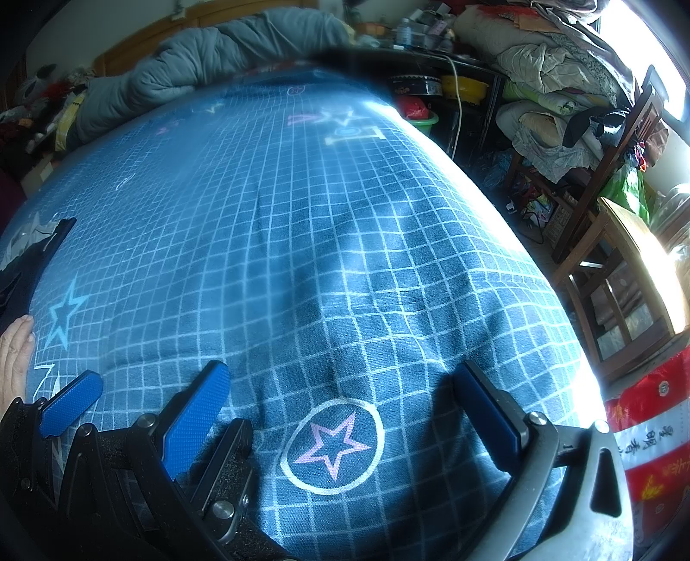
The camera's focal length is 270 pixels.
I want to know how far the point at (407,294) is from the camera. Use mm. 203 millimetres
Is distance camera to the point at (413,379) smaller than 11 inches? yes
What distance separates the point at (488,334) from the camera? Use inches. 6.8 inches
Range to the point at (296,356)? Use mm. 182 millimetres
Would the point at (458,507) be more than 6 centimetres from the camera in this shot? yes
